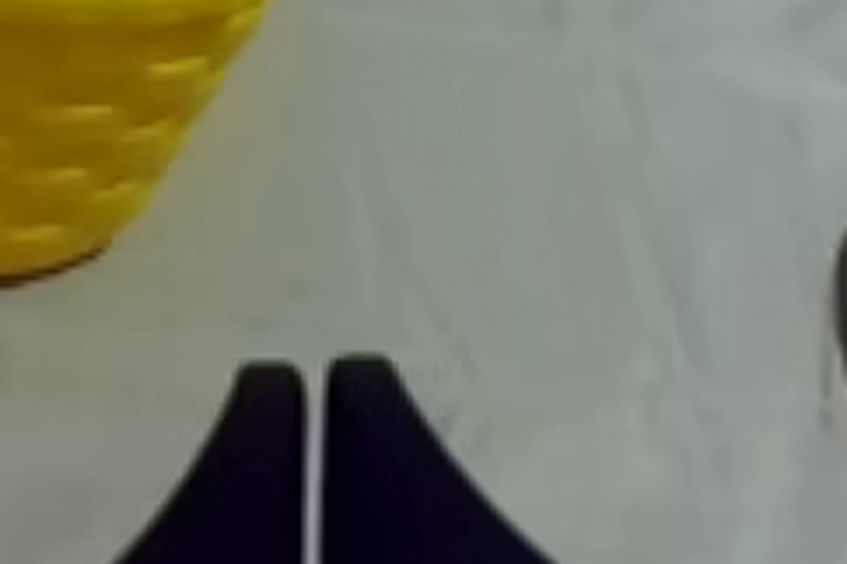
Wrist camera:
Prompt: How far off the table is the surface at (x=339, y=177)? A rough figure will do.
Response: Its height is 0 cm.

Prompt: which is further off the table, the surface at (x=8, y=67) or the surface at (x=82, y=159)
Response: It's the surface at (x=8, y=67).

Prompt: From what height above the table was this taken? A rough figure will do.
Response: The camera is at 28 cm.

